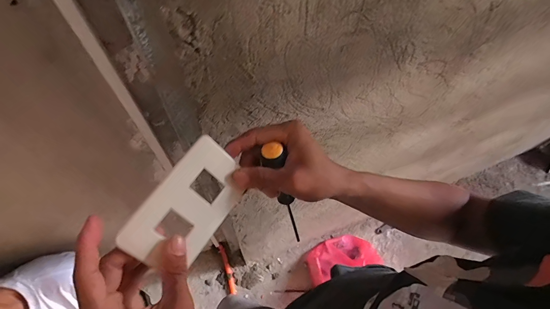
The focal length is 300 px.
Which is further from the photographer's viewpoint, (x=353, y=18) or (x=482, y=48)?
(x=482, y=48)

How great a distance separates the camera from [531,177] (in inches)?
59.53

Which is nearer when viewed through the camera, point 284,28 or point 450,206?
point 284,28

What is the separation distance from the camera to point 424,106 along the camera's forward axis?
0.56 meters

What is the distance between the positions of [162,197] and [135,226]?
3.2 centimetres

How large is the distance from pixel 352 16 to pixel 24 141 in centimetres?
49.3

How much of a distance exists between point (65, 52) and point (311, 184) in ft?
1.10

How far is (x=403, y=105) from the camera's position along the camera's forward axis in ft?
1.74

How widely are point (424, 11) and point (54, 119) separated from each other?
514mm

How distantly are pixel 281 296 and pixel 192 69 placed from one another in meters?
1.25

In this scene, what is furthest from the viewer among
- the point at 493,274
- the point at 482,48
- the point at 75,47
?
the point at 482,48

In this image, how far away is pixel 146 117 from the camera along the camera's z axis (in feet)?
1.68

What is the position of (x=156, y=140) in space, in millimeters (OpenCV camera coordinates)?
(-217, -26, 547)

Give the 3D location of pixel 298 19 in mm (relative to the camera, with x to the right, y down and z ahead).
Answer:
(23, -130, 287)

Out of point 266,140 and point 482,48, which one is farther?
point 482,48

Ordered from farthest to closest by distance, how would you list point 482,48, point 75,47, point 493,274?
point 482,48 > point 75,47 > point 493,274

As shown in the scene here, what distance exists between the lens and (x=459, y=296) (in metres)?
0.26

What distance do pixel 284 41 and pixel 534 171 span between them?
1.78 metres

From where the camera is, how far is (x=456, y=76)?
1.640ft

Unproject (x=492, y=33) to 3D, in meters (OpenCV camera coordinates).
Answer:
(0.311, -0.173, 0.427)

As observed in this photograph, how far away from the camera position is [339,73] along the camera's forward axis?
38.5cm

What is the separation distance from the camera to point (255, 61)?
31.5cm

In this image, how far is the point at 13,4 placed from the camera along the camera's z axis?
30.4 cm
